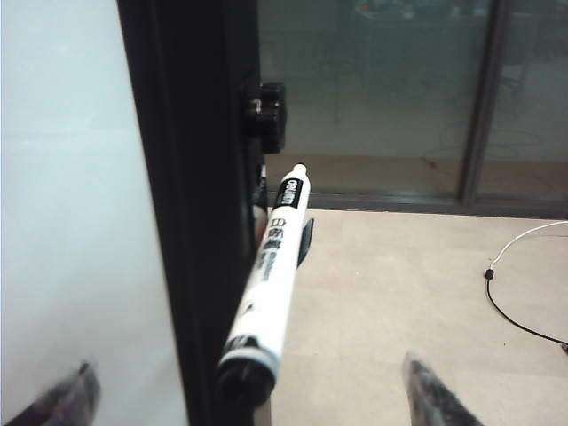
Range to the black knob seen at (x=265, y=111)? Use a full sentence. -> Relative to the camera, the black knob seen at (x=265, y=111) sits at a depth of 12.1 centimetres.
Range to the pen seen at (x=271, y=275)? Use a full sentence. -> Relative to the camera, the pen seen at (x=271, y=275) sits at a depth of 12.6 centimetres.
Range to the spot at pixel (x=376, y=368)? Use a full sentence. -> Relative to the camera, the spot at pixel (x=376, y=368) sits at a depth of 112.3 centimetres.
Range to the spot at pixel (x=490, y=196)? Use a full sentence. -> Relative to the camera, the spot at pixel (x=490, y=196) sits at a depth of 194.1 centimetres.
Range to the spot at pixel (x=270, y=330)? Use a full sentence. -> Relative to the camera, the spot at pixel (x=270, y=330) sits at a depth of 10.6 centimetres.
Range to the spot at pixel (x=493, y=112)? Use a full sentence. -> Relative to the camera, the spot at pixel (x=493, y=112) sits at a depth of 174.7 centimetres.
